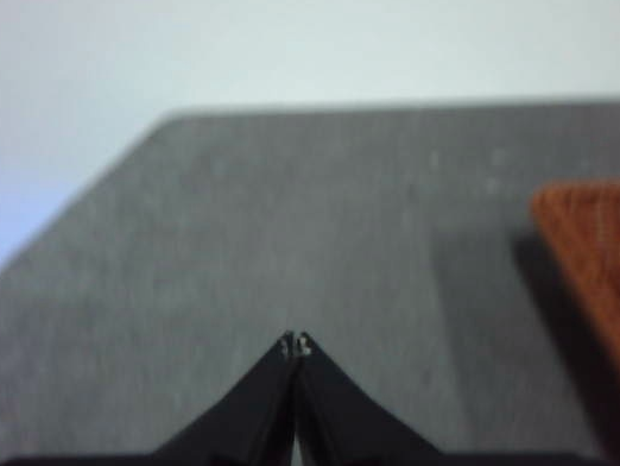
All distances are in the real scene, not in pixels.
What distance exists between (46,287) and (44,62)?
461 mm

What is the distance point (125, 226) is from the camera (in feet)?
1.570

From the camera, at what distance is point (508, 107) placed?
70.1cm

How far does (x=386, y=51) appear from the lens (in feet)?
2.314

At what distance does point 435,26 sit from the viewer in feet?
2.259

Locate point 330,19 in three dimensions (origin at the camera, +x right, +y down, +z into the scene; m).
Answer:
(0.026, -0.270, 0.691)

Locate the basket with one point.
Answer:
(607,278)

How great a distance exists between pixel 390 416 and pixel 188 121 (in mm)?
702

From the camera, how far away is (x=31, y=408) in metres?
0.302

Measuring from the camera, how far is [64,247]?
0.451 m

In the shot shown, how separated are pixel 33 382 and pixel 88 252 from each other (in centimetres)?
14.5

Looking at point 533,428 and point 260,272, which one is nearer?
point 533,428

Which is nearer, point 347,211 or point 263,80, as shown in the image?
point 347,211

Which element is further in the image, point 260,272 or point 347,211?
point 347,211

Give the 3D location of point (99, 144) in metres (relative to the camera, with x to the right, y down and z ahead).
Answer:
(-0.308, -0.129, 0.784)

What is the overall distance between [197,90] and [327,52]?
183 mm

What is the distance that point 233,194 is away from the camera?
1.716ft

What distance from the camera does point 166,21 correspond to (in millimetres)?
703
